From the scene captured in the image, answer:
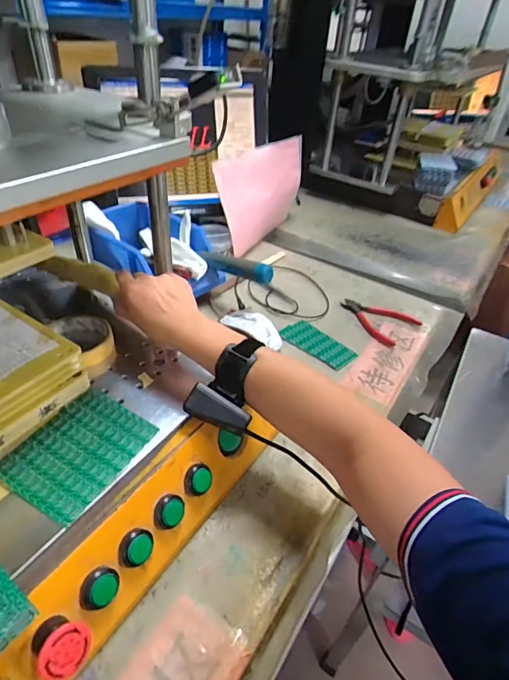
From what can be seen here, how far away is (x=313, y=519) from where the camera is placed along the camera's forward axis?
0.465 metres

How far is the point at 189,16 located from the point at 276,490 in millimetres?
2234

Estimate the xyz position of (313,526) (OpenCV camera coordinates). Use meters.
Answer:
(0.065, 0.205, 0.458)

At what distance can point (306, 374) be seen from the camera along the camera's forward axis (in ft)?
1.287

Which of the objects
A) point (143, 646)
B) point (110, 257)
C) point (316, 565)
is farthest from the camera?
point (110, 257)

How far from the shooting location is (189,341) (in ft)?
1.466

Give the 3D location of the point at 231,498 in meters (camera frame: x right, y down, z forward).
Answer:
(-0.026, 0.183, 0.480)

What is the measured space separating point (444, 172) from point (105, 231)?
2.703 feet

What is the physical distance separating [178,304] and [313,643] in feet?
3.138

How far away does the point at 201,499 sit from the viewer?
439 millimetres

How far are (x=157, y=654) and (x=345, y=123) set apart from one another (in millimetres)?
1761

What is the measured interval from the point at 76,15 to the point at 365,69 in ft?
3.893

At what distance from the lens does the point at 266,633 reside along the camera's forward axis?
1.250 feet

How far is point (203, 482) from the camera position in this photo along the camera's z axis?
43.7 cm

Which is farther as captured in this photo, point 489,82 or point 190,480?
point 489,82

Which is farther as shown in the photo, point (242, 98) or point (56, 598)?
point (242, 98)

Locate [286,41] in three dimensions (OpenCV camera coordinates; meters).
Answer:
(0.082, -0.753, 1.052)

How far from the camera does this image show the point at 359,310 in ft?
2.566

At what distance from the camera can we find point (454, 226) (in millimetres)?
1103

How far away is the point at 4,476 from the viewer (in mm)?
384

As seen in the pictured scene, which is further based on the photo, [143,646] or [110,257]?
[110,257]

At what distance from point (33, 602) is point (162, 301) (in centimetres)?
29.4

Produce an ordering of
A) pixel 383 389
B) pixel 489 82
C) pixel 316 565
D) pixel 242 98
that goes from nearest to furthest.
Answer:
1. pixel 316 565
2. pixel 383 389
3. pixel 242 98
4. pixel 489 82
